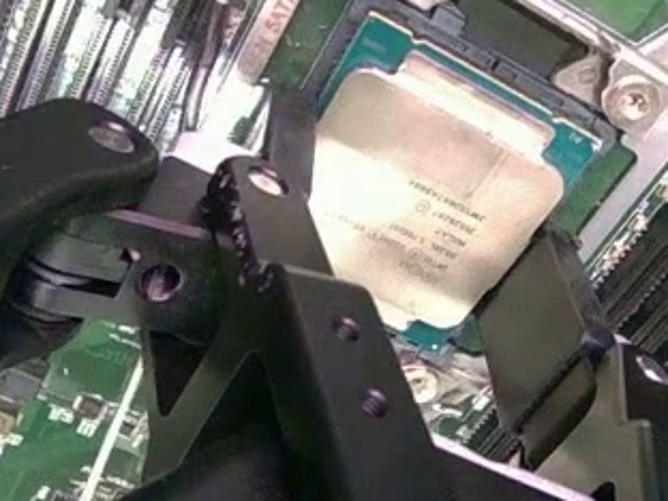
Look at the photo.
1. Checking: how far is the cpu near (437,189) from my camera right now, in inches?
Its depth is about 5.7 in.
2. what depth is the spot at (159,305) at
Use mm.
109 mm.
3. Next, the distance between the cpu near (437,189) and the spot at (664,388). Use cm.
About 5.1 cm, straight-line.
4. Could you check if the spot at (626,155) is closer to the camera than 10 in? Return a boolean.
true
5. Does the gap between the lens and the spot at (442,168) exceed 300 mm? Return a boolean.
false
